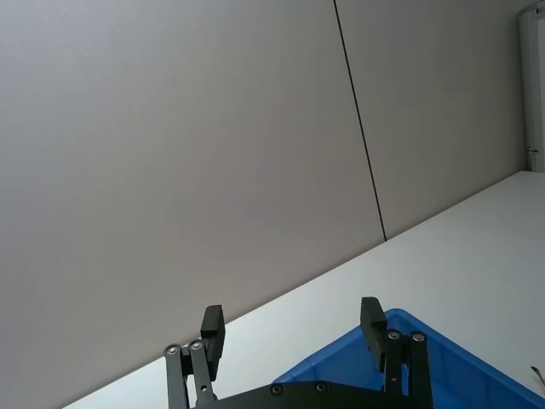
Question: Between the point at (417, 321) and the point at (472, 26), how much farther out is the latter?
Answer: Approx. 30.5 cm.

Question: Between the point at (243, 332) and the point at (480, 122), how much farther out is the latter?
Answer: Approx. 18.3 cm.

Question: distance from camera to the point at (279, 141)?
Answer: Approx. 55.6 cm.

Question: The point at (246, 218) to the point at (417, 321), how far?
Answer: Approx. 29.7 cm.

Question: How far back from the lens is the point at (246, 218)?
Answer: Approx. 55.5 cm.

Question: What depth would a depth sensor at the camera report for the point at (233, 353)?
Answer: Approx. 49.8 cm.

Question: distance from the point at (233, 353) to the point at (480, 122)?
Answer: Approx. 68.0 cm.

